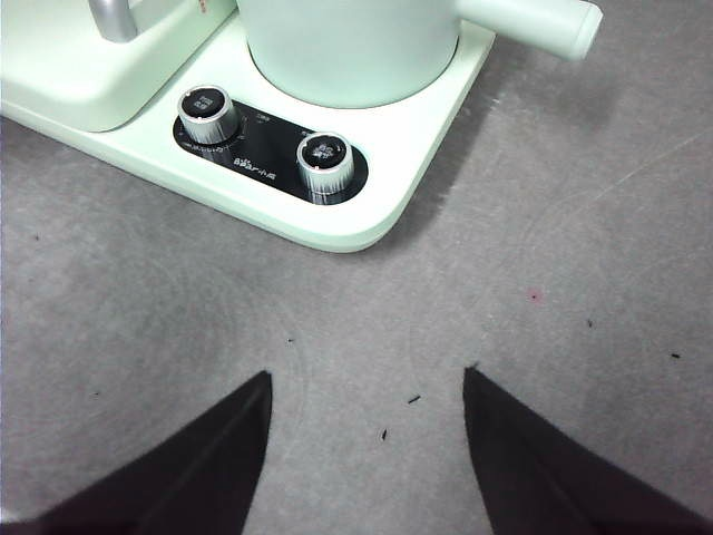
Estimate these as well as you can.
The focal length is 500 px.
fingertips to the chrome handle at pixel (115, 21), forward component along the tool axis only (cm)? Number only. 24.0
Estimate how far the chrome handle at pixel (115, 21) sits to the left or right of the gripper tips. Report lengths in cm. left: 15.4
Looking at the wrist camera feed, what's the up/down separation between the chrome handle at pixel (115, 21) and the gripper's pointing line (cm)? up: 10.0
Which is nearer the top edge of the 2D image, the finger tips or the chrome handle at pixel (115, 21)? the chrome handle at pixel (115, 21)
